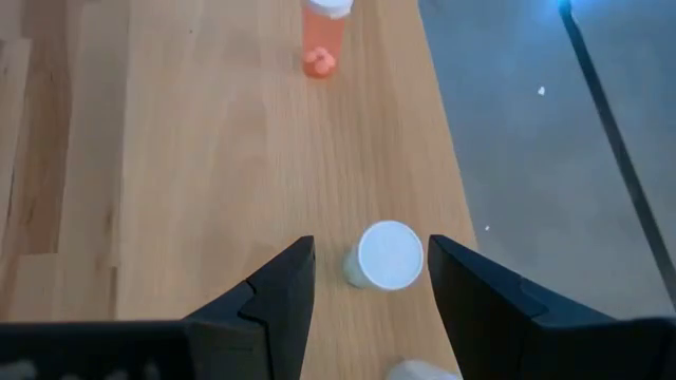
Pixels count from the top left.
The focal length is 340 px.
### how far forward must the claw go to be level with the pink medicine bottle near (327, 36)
Estimated 11.3 centimetres.

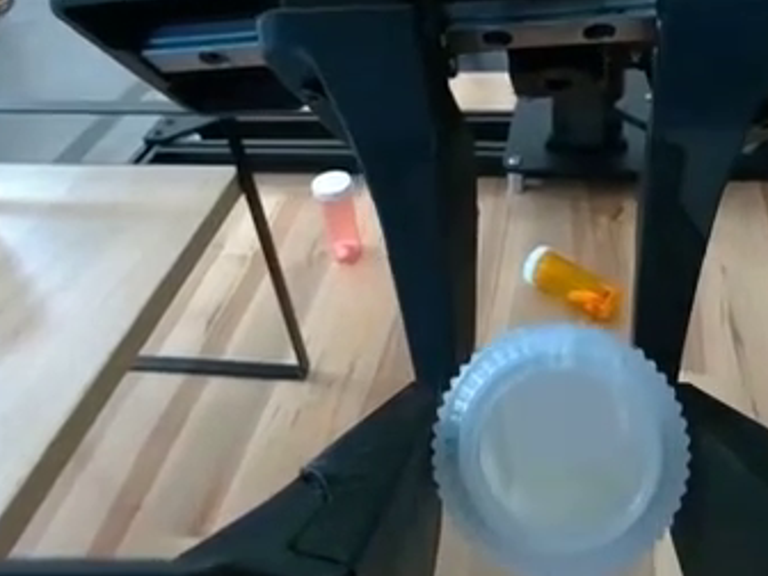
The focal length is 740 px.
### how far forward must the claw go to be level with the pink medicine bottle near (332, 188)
Estimated 40.3 centimetres.

